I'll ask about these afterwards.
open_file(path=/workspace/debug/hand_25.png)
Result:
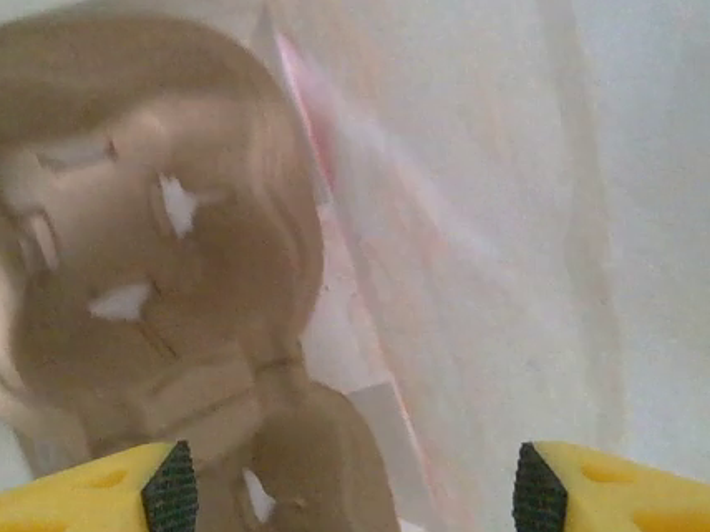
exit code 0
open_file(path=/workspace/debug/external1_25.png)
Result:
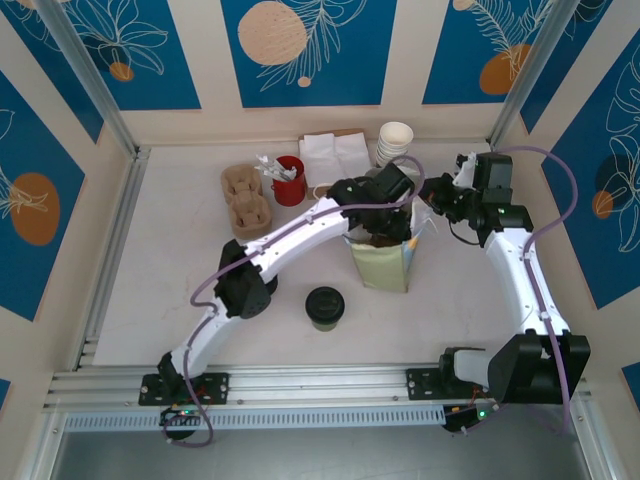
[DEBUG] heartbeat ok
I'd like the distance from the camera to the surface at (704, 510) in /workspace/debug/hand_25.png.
2.8 in
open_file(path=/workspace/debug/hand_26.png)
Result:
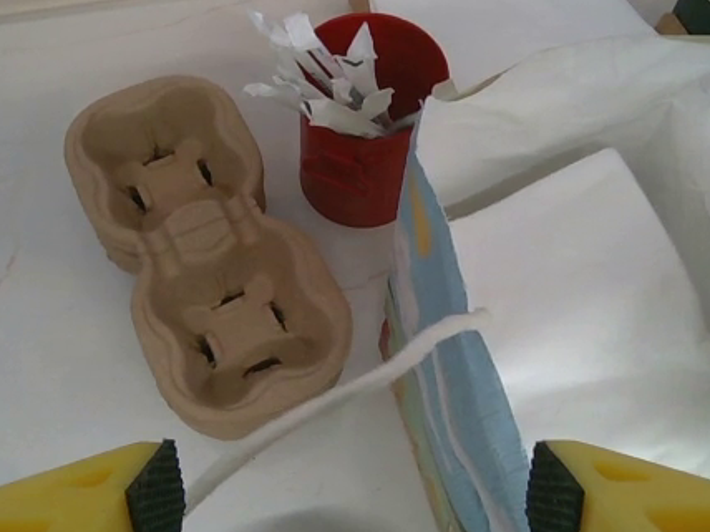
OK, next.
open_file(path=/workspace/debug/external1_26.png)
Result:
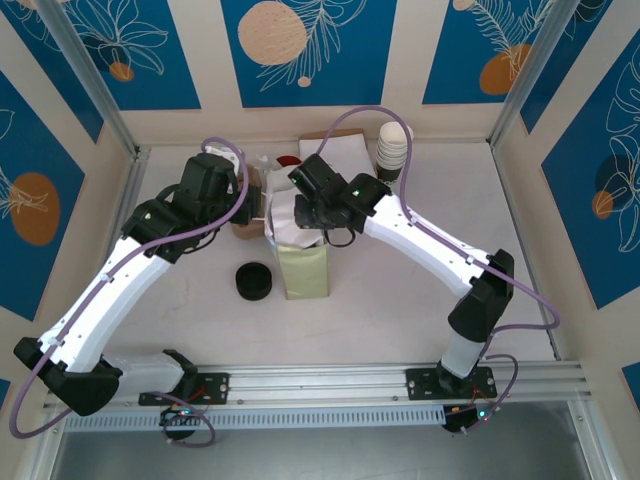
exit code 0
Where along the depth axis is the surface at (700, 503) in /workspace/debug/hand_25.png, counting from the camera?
2.9 in
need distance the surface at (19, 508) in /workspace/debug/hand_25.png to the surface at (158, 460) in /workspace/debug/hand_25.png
0.7 in
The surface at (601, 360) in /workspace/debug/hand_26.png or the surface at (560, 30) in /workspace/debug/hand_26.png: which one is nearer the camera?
the surface at (601, 360) in /workspace/debug/hand_26.png
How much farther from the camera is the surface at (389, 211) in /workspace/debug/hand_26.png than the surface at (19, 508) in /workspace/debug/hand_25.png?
15.1 in
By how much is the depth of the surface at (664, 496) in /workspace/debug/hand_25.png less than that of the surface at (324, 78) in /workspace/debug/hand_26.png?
8.4 in
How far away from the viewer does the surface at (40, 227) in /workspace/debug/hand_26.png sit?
18.1 in
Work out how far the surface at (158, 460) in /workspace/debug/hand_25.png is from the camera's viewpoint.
3.3 in
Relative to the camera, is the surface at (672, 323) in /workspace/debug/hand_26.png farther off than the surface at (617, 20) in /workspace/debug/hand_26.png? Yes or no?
no
